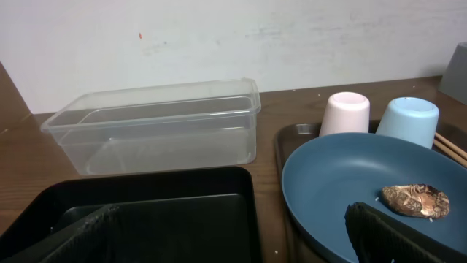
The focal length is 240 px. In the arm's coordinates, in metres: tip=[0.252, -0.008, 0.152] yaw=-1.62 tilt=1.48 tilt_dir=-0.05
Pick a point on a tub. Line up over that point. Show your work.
Tub: pixel (157, 128)
Going straight down, the gripper lands: below the picture
Error right in the picture ≈ -0.113 m
Error up in the picture ≈ 0.222 m
Picture right, in the arm's axes = (cos(yaw), sin(yaw)) = (cos(-1.62), sin(-1.62)) = (-0.049, -0.999)
Picture up, in the arm's axes = (-sin(yaw), cos(yaw)) = (0.999, -0.049)
Move = error right × picture right + error up × picture up = -0.113 × (-0.049, -0.999) + 0.222 × (0.999, -0.049) = (0.227, 0.102) m
Target = tip + move = (0.252, -0.008) + (0.227, 0.102) = (0.479, 0.094) m
Length of the move = √(0.227² + 0.102²) = 0.249 m
Already lined up (within 0.02 m)? 0.249 ≥ 0.02, so no
